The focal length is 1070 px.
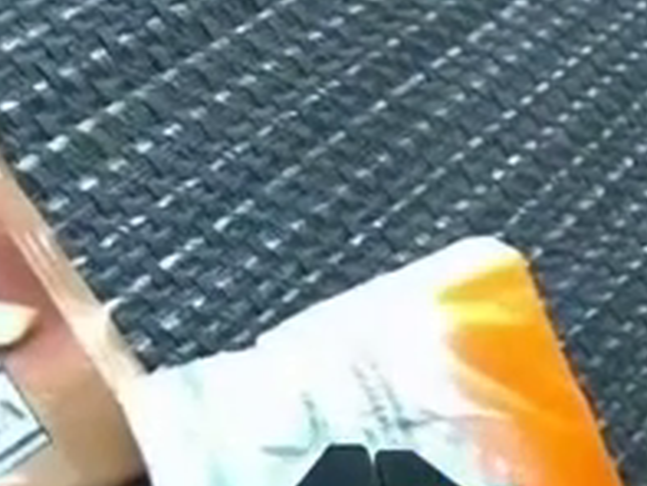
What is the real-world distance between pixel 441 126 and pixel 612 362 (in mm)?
53

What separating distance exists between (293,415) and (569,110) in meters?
0.091

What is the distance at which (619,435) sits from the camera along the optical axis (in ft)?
0.616

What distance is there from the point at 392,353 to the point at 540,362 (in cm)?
3.0

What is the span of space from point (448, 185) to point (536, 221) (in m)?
0.020

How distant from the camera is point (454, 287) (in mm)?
169

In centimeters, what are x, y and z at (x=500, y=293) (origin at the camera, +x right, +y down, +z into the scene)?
(2.9, 0.8, 17.4)

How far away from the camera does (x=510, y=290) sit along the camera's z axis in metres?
0.175

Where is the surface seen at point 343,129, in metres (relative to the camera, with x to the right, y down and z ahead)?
(0.003, -0.018, 0.174)

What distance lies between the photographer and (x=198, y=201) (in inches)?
6.16

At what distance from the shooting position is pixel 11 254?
136 millimetres

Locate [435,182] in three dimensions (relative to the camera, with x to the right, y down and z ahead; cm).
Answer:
(1.9, -1.0, 18.2)

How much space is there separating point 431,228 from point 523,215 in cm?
2.1

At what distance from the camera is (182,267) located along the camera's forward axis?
152 mm

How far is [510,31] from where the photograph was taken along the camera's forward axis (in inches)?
7.94

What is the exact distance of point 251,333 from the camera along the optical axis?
0.154 metres

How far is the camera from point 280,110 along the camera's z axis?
0.169 metres
